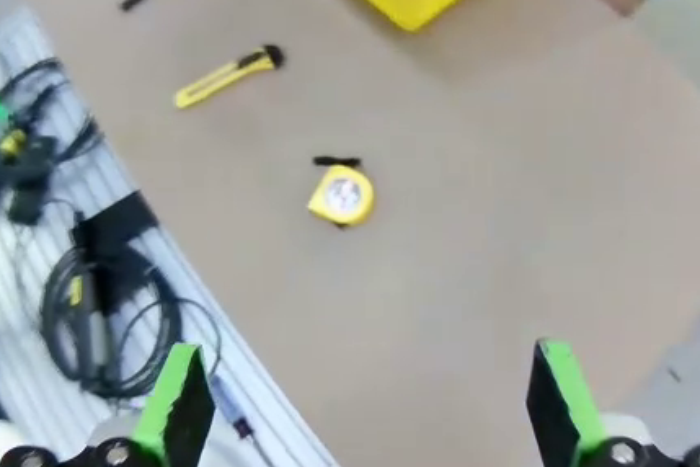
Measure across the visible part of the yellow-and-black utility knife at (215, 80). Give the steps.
Actual size ≈ 14.3 cm
Endpoints: (176, 98), (282, 51)
Apparent size = √((282 − 176)² + (98 − 51)²) = 116 px
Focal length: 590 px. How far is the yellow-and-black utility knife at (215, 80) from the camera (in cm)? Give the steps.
Depth = focal length × actual size / apparent size = 590 × 14.3 / 116 = 72.7 cm
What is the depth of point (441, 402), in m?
0.560
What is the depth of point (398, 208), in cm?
63.3
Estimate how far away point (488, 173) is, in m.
0.635
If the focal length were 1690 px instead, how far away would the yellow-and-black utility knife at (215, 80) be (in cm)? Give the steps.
Depth = focal length × actual size / apparent size = 1690 × 14.3 / 116 = 208.3 cm
